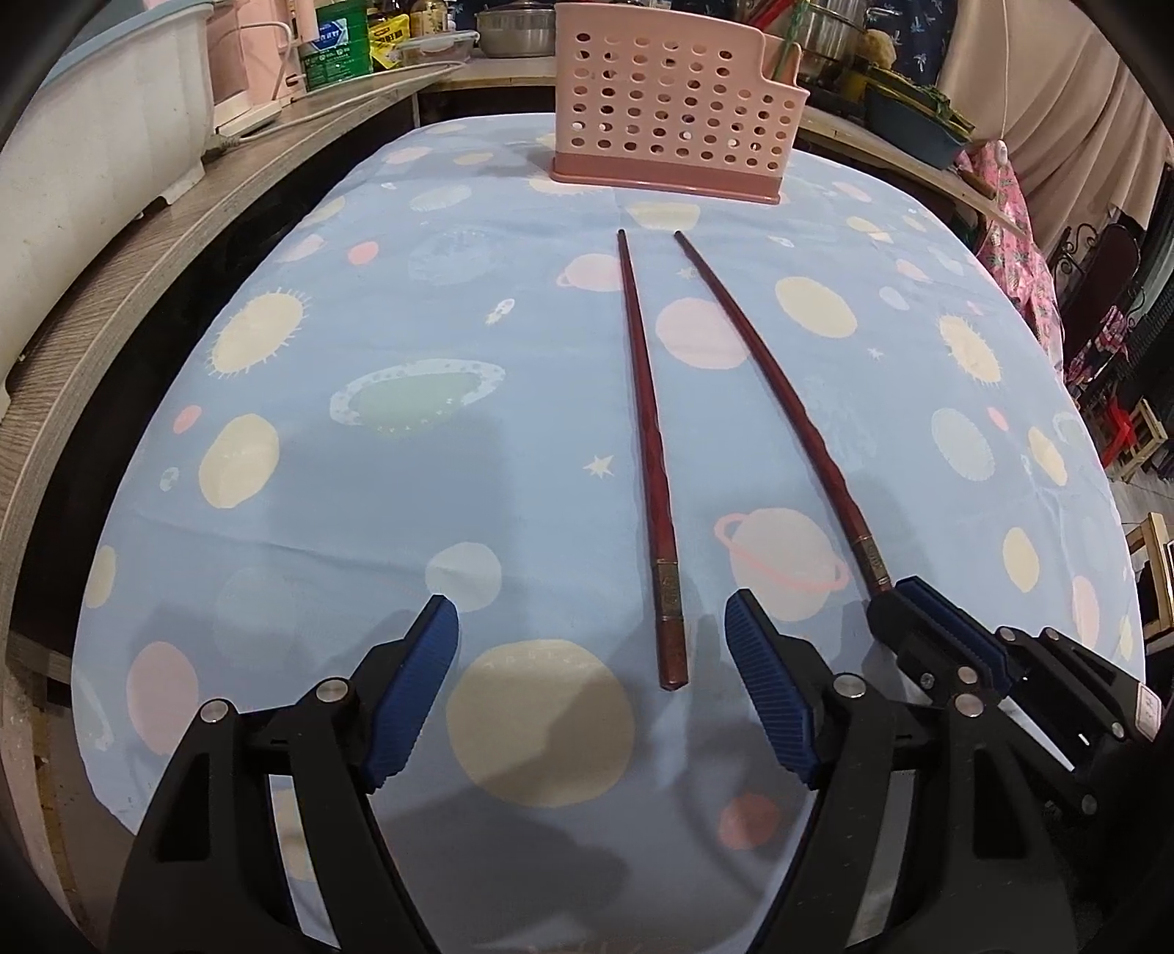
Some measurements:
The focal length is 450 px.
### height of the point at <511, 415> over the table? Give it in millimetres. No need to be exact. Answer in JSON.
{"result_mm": 0}

